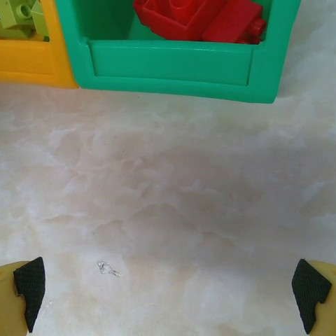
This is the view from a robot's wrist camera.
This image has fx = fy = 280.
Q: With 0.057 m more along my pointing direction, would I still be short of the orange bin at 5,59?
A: yes
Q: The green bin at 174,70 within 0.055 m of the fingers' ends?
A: no
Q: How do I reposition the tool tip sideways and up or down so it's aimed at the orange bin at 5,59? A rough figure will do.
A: left by 0.11 m, up by 0.06 m
